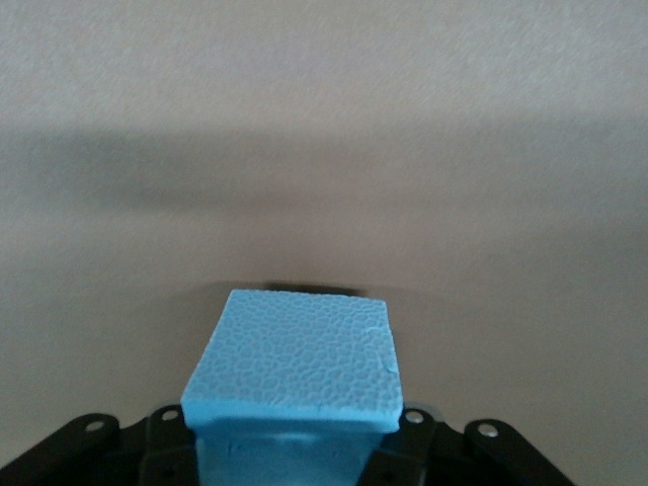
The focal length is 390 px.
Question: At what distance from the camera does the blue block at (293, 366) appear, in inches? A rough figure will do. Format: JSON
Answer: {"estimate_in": 4}

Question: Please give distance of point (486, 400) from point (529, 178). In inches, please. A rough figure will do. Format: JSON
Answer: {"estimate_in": 4}

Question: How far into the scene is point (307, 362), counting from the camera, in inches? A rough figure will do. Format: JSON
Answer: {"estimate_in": 5}

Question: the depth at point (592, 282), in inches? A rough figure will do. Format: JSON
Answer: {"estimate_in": 6}

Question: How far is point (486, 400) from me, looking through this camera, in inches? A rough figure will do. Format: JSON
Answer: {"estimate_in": 7}

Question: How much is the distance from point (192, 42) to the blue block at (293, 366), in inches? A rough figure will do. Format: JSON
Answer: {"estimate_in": 4}

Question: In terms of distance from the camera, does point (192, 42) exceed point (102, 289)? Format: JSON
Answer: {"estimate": false}

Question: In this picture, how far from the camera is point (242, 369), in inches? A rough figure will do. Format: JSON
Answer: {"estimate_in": 4}

